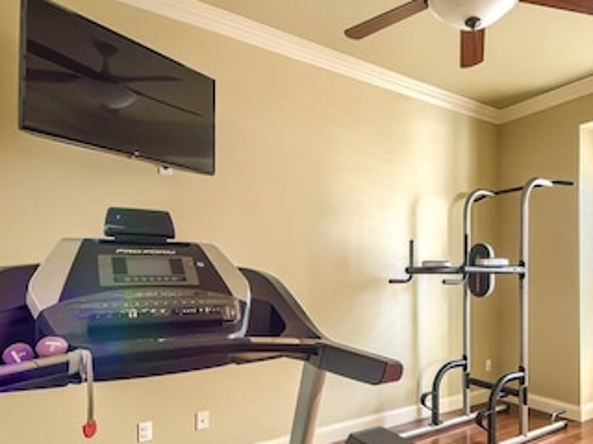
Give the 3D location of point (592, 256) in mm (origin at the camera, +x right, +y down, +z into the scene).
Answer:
(2577, 288, 3526)

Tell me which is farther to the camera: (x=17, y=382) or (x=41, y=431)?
(x=41, y=431)

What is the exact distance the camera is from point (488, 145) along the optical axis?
14.2ft

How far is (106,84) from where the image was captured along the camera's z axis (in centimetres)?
219

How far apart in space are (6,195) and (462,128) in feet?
11.1

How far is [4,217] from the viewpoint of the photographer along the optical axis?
2.59 meters

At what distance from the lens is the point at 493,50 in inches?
126

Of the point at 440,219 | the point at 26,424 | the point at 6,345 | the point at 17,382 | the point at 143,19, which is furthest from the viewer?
the point at 440,219

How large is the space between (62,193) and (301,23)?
1.73 metres

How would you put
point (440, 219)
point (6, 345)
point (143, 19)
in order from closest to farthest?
point (6, 345)
point (143, 19)
point (440, 219)

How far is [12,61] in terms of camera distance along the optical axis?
106 inches

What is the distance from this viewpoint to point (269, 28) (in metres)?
3.26

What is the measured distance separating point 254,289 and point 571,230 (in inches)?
125

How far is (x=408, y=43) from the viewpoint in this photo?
128 inches

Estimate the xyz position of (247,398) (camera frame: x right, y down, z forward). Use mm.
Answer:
(-276, 1148, 3004)

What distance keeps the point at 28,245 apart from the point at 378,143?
2.36m

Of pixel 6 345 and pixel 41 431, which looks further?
pixel 41 431

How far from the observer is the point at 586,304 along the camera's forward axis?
11.3 feet

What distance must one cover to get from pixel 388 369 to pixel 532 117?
3795 mm

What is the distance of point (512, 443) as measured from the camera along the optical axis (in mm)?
2852

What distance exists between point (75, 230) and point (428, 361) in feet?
8.95

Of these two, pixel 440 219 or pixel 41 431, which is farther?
pixel 440 219

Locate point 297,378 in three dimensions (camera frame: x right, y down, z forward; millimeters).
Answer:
(41, 1077, 3126)
